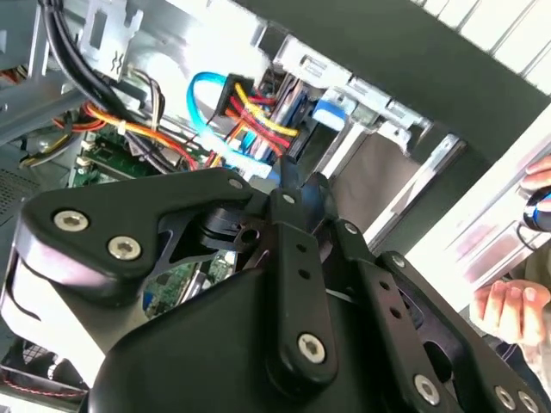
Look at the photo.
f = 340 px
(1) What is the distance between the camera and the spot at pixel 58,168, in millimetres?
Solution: 365 mm
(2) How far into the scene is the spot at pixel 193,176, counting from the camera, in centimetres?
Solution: 10.5 cm
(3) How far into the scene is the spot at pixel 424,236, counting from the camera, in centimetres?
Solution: 19.5 cm
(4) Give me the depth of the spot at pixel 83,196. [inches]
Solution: 3.0 in
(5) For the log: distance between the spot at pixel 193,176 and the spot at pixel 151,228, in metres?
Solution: 0.031 m
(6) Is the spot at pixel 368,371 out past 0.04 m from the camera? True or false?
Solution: true
